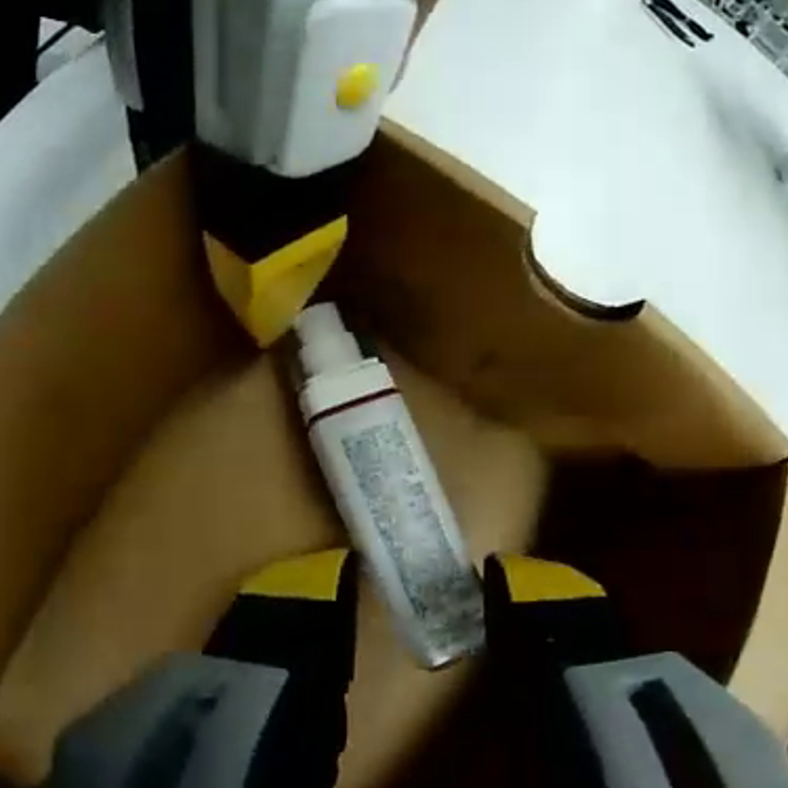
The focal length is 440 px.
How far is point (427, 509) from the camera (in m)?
0.11
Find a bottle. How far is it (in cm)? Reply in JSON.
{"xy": [381, 475], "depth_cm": 11.7}
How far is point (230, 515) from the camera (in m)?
0.13
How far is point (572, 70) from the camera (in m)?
0.33
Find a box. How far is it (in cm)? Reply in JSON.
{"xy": [110, 465], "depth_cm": 11.7}
